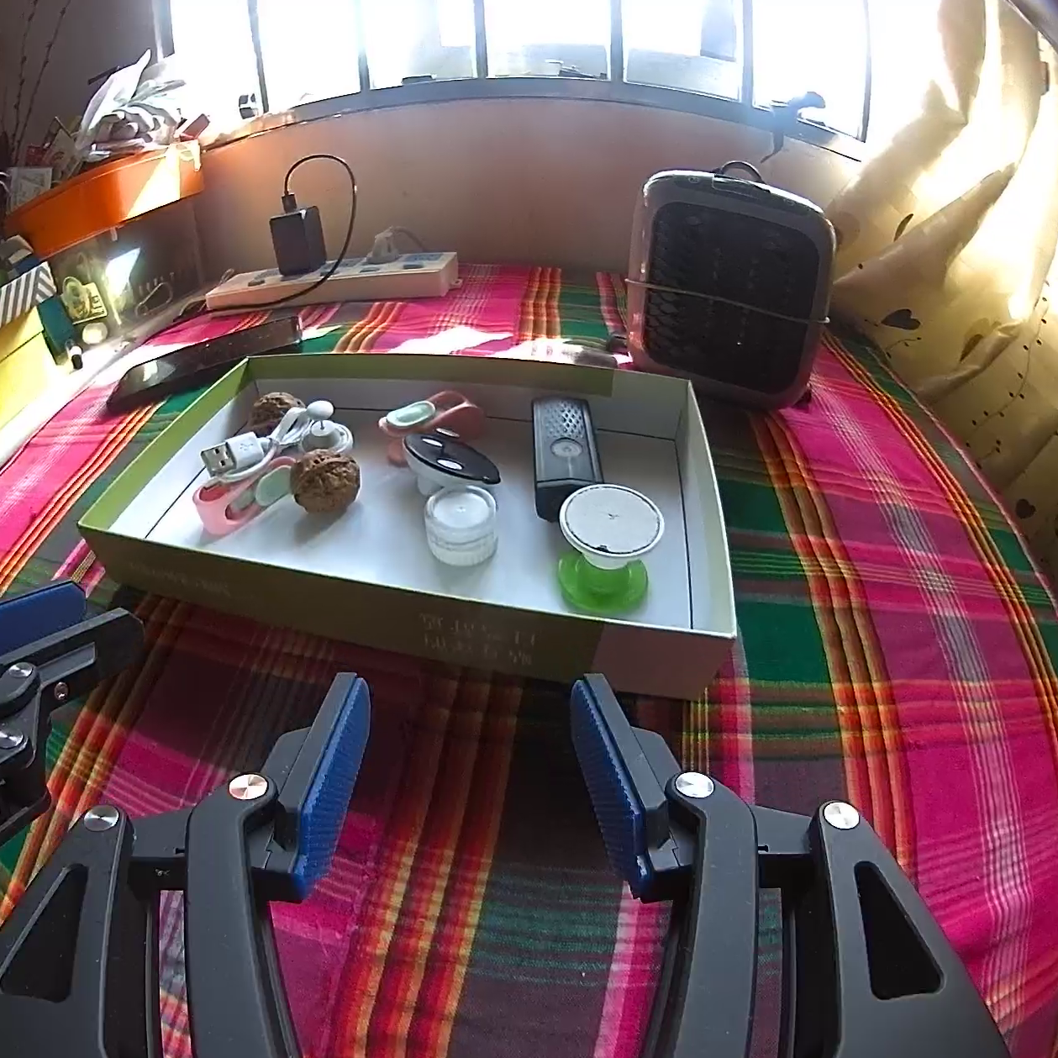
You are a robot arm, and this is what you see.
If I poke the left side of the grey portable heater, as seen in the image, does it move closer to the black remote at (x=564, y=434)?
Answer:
No
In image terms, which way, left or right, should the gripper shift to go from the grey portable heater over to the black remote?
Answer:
Left
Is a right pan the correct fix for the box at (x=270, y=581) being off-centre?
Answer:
No
